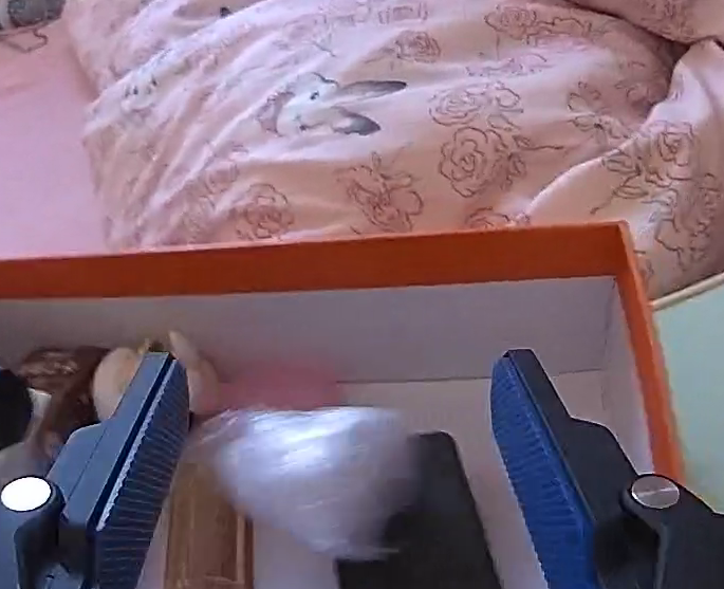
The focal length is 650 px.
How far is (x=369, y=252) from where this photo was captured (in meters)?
0.176

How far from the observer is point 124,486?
0.282 feet

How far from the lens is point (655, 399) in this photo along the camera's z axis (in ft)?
0.429

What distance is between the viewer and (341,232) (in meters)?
0.320

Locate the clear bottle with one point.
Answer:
(208, 581)

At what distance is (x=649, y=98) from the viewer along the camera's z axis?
320 mm

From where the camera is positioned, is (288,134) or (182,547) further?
(288,134)

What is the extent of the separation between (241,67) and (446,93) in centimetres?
14.5

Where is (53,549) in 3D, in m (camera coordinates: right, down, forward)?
(-0.039, 0.035, 0.074)

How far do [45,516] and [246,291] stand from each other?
12.2 cm

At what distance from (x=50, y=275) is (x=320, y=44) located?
23.5 centimetres

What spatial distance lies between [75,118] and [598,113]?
782 millimetres

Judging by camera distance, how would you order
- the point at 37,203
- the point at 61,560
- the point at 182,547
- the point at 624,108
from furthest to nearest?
the point at 37,203
the point at 624,108
the point at 182,547
the point at 61,560

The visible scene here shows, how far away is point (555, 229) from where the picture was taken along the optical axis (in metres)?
0.163

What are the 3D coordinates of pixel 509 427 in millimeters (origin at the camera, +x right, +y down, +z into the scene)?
(26, 24, 110)

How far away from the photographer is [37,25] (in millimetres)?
1125

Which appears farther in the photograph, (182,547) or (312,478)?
(182,547)

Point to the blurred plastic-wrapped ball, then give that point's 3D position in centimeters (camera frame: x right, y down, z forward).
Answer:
[309,470], at (-1.1, 3.9, 14.0)

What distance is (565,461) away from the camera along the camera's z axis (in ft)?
0.291

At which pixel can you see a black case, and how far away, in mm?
[425,559], 154 mm
